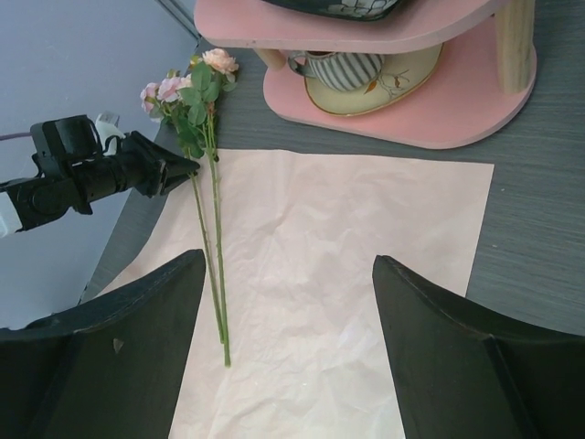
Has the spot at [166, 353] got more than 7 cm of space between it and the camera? yes
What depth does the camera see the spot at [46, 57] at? 65 cm
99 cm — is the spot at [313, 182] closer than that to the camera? yes
